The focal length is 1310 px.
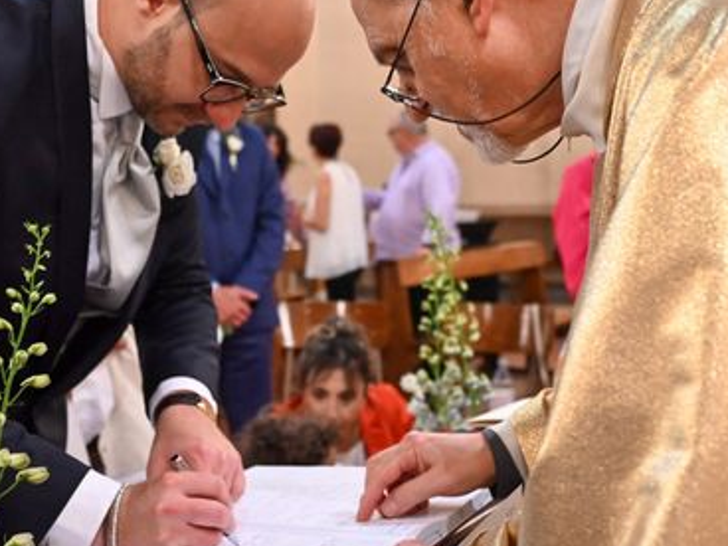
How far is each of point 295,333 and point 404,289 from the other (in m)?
0.52

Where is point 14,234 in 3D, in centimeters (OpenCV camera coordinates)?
(-45, -5, 168)

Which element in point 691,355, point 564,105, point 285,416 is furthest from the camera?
point 285,416

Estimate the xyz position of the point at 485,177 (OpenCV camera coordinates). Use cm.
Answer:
(117, -93, 1268)

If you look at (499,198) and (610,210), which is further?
(499,198)

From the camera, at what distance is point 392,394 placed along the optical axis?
352 centimetres

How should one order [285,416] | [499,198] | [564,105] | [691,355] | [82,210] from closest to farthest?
[691,355] < [564,105] < [82,210] < [285,416] < [499,198]

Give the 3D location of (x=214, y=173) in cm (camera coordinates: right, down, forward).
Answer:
(-55, -36, 477)

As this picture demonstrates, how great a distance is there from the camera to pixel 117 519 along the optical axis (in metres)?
1.50

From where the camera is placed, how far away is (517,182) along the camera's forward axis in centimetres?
1252

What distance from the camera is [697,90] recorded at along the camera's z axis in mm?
1087

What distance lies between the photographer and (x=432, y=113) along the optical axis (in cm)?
161

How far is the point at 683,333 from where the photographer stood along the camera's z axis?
1033mm

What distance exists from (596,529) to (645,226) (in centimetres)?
24

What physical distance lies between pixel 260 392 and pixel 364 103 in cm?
829

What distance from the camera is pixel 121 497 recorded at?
1511 mm

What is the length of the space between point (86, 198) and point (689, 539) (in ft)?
3.24

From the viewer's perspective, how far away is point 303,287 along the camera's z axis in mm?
9338

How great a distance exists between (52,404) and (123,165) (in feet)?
1.24

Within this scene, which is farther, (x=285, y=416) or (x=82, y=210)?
(x=285, y=416)

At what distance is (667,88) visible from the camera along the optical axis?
3.65 ft

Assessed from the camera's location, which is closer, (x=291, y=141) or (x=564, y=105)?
(x=564, y=105)

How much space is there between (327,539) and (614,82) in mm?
639
